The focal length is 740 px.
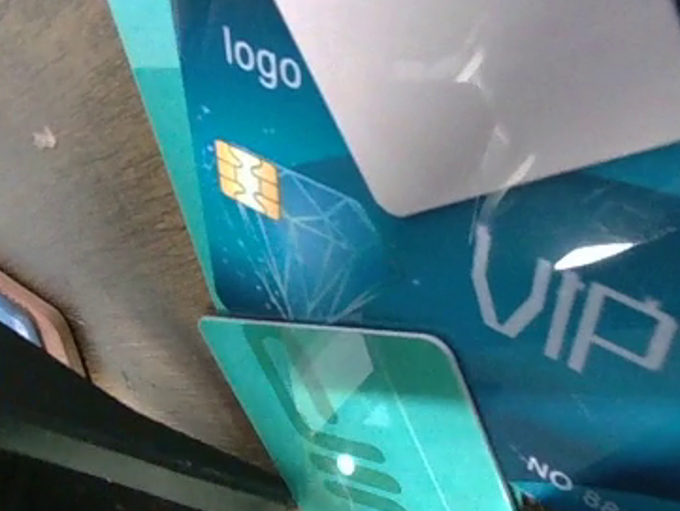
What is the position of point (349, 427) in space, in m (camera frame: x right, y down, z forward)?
(0.001, 0.026, 0.109)

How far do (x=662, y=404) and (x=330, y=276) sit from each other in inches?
1.65

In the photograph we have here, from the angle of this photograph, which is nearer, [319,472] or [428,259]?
[428,259]

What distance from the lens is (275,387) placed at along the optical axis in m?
0.12

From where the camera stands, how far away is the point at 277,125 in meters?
0.09

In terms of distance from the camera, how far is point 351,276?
90mm

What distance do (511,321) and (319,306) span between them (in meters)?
0.03

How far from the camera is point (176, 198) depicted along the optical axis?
0.11 meters

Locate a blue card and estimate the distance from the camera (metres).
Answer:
[654, 332], 0.065 metres

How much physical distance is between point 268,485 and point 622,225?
0.303 feet

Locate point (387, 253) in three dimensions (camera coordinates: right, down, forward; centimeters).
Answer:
(0.5, 0.0, 8.4)

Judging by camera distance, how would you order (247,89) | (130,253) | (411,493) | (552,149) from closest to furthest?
(552,149) → (247,89) → (411,493) → (130,253)

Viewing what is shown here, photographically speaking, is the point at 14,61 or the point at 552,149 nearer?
the point at 552,149

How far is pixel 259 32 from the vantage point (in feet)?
0.26

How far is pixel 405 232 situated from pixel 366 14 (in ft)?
0.08

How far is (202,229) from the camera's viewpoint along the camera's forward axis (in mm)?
109

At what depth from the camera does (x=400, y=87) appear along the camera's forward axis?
7.0 centimetres

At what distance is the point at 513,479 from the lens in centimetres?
8.9
